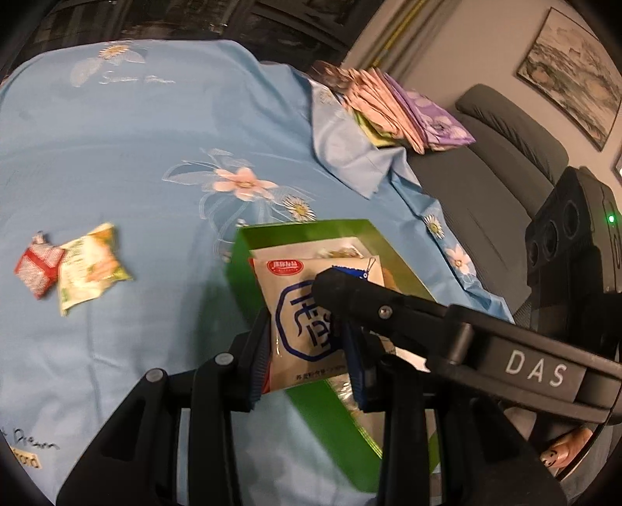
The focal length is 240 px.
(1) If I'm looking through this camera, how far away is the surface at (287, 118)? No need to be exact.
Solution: ~20 in
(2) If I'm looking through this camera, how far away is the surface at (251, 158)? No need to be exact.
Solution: ~17 in
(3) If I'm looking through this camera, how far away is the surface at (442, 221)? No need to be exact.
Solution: ~22 in
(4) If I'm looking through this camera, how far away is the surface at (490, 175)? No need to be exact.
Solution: ~24 in
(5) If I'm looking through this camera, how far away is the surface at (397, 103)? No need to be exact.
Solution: ~25 in
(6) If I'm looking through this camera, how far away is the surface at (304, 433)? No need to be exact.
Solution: ~7 in
